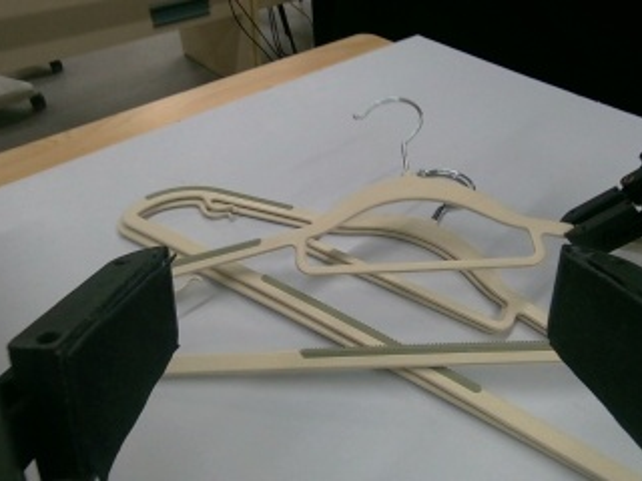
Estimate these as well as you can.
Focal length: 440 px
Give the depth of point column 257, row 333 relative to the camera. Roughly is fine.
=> 273 mm
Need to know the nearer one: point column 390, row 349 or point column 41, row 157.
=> point column 390, row 349
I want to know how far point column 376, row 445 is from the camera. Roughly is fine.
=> 227 mm
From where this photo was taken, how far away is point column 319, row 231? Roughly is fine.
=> 297 mm
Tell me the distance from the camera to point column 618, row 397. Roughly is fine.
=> 79 mm
